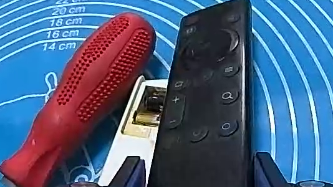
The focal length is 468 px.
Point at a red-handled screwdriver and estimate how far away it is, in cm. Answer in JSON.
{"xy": [82, 102], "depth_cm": 20.2}
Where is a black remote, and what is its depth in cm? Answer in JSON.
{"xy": [207, 121], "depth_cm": 15.5}
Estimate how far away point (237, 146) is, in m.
0.142
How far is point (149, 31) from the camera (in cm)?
22.4
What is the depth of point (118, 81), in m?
0.209
